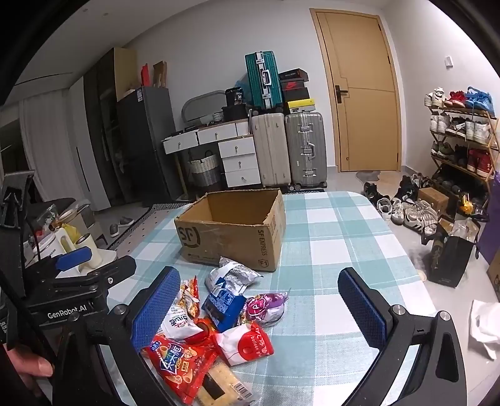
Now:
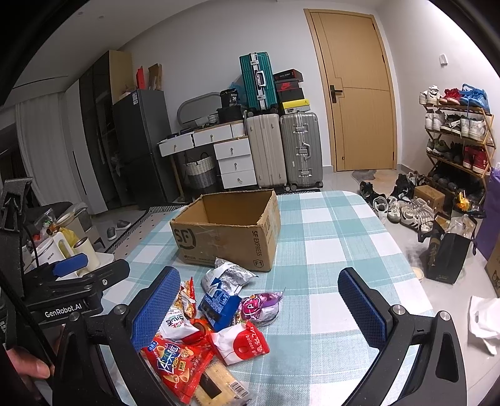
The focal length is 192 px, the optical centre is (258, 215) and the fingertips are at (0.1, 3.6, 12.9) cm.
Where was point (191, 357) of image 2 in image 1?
[194, 357]
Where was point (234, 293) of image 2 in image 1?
[238, 292]
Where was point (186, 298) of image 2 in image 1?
[190, 297]
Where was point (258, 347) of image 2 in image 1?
[262, 348]
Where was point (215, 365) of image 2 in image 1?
[218, 365]
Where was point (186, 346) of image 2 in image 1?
[190, 346]
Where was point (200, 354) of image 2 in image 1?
[203, 355]
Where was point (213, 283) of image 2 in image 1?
[218, 282]
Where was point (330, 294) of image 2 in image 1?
[335, 295]
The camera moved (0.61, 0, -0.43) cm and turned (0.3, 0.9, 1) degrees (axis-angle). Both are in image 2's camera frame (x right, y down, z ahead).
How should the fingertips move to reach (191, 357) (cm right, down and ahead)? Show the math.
Same point in image 1: (194, 357)
Lens distortion: too large to triangulate
Depth: about 18.8 cm
Right of the camera: about -8.8 cm
Down from the camera: about 18.6 cm
From the fingertips = (right, down, depth) - fingertips = (-8.8, 18.6, 18.8) - (0.1, 3.6, 12.9) = (-8.9, 15.0, 5.9) cm
Is that point where the fingertips would close? no
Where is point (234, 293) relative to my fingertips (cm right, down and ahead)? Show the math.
Same point in image 1: (238, 292)
Lens distortion: small
Without the rotation = (238, 292) rotated by (-0.3, -0.9, -1) degrees = (236, 294)
Disparity in x = 236 - 234 = 2 px, too small to triangulate
Depth: about 33.6 cm
Right of the camera: about -4.6 cm
Down from the camera: about 14.5 cm
From the fingertips = (right, down, depth) - fingertips = (-4.6, 14.5, 33.6) - (0.1, 3.6, 12.9) = (-4.7, 10.9, 20.7) cm
Is that point where the fingertips would close? no
